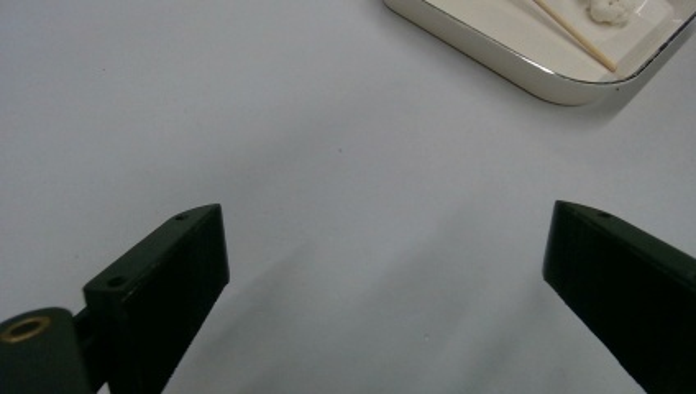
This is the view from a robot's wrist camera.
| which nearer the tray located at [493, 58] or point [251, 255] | point [251, 255] |
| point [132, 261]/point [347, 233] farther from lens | point [347, 233] |
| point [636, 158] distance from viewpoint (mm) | 153 |
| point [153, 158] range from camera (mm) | 145 |
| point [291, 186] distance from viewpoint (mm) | 140 |
